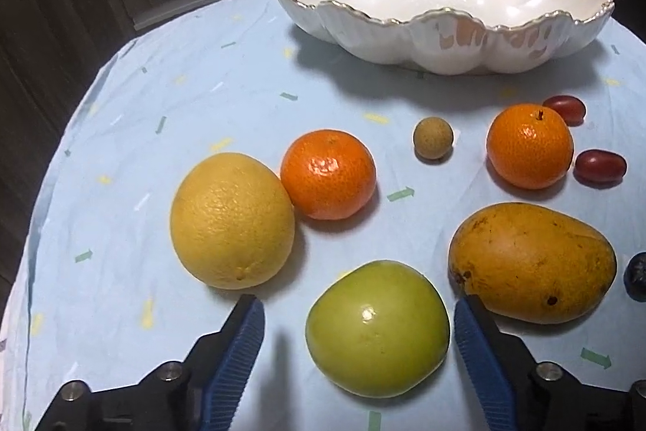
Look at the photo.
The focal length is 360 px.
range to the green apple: 4.0 inches.
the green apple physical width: 1.8 inches.
